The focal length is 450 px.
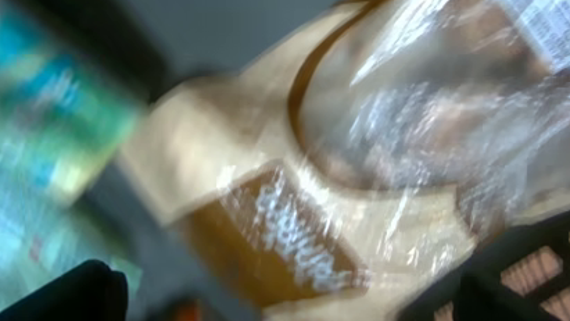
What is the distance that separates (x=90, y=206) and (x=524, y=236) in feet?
0.672

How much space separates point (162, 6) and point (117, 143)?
0.192 feet

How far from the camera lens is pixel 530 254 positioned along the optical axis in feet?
0.693

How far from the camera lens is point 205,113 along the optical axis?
17.8 cm

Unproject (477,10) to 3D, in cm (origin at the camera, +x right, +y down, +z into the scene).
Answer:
(7.0, -5.4, 16.0)

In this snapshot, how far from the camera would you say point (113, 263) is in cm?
19.5

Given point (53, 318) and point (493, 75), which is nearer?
point (53, 318)

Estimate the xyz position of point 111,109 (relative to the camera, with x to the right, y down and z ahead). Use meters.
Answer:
(-0.064, -0.019, 0.165)

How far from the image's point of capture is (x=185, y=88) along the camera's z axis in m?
0.186

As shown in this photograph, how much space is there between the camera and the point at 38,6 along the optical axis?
0.556 ft

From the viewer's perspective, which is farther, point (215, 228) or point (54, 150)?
point (215, 228)

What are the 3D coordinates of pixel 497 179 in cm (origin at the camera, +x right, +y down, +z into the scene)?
(8.5, 0.8, 18.2)

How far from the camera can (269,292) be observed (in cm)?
20.9

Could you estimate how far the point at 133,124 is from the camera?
0.170 meters

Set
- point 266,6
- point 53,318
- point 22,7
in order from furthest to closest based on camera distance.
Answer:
1. point 266,6
2. point 22,7
3. point 53,318

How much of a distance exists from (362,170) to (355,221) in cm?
2.1

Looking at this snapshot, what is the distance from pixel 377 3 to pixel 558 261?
0.456 feet

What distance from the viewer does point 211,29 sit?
0.184 m

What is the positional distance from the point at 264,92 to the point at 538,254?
0.146m

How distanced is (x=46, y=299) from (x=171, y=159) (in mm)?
114

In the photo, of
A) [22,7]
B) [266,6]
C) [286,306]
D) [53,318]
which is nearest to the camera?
[53,318]

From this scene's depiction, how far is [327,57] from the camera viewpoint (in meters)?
0.178

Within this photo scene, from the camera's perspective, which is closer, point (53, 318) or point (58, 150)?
point (53, 318)
